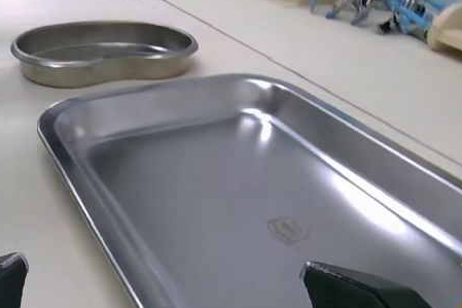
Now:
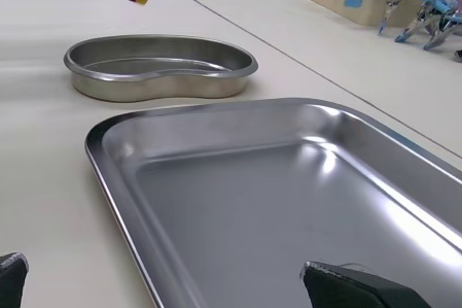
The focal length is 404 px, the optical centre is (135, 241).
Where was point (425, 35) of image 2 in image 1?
[352, 11]
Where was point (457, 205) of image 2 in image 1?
[374, 161]
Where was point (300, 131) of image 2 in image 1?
[238, 104]
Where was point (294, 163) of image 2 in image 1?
[236, 135]
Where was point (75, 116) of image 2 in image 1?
[28, 105]
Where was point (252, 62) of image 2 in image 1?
[192, 42]
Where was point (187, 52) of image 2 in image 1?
[131, 36]
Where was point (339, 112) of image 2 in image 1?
[270, 85]
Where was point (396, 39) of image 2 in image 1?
[327, 16]
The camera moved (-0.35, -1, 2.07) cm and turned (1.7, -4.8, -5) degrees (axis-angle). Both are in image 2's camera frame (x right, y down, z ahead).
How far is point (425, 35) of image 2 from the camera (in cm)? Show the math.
Same point in image 1: (352, 11)
Lens distortion: too large to triangulate
Depth by eye: about 56.7 cm
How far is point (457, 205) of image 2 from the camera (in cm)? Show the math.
Same point in image 1: (374, 161)
Lens distortion: too large to triangulate
Depth by eye: about 23.8 cm
